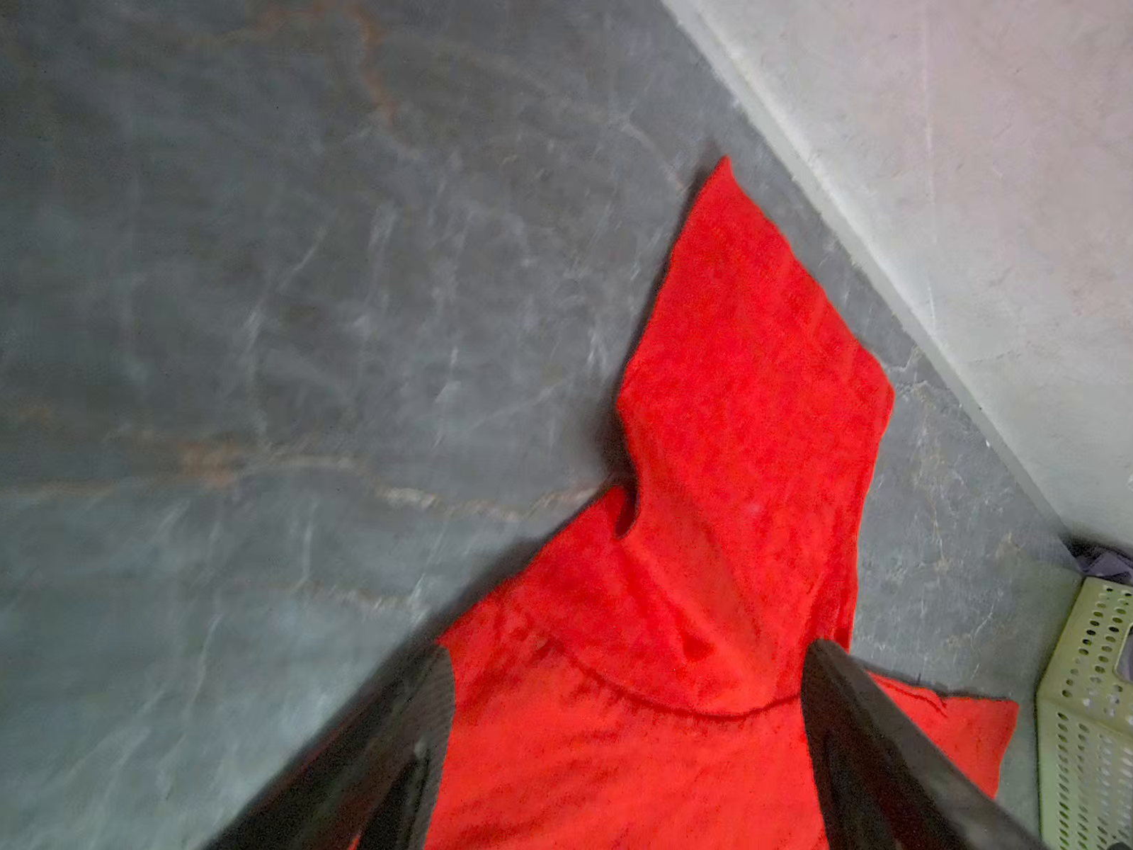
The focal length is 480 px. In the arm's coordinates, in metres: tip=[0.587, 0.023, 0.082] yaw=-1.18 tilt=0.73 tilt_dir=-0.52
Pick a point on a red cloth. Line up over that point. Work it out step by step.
Red cloth: at (627, 733)
Going straight down, the gripper lands at: (506, 582)
Offset right in the picture ≈ 0.047 m
Offset up in the picture ≈ -0.066 m
Picture right, in the arm's axes = (cos(yaw), sin(yaw)) = (cos(-1.18), sin(-1.18)) = (0.381, -0.925)
Picture up, in the arm's axes = (-sin(yaw), cos(yaw)) = (0.925, 0.381)
Move = offset right × picture right + offset up × picture up = 0.047 × (0.381, -0.925) + (-0.066) × (0.925, 0.381) = (-0.043, -0.069) m
Target = tip + move = (0.587, 0.023) + (-0.043, -0.069) = (0.544, -0.046) m
Distance to move = √((-0.043)² + (-0.069)²) = 0.081 m
Lined up to begin with (within 0.02 m)? 0.081 ≥ 0.02, so no
